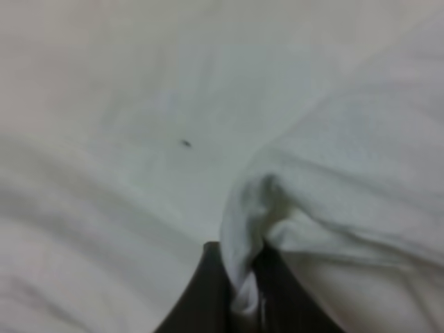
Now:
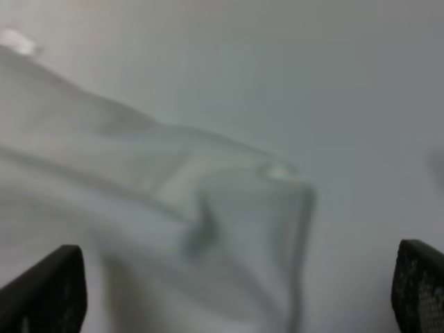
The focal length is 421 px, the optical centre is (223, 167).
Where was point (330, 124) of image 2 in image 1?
out of view
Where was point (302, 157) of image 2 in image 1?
out of view
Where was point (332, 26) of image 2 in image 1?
out of view
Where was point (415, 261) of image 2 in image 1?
on the gripper
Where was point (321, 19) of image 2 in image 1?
out of view
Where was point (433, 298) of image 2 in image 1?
on the gripper
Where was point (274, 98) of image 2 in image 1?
out of view
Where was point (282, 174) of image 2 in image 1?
out of view
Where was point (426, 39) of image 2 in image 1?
out of view
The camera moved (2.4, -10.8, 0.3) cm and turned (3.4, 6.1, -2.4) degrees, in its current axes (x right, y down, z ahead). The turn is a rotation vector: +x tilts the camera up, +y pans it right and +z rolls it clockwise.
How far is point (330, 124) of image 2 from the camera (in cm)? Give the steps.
In image 1: out of view, so can't triangulate
Depth by eye: about 18.7 cm
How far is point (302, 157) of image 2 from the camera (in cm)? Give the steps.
In image 1: out of view, so can't triangulate
Depth by eye: about 18.6 cm
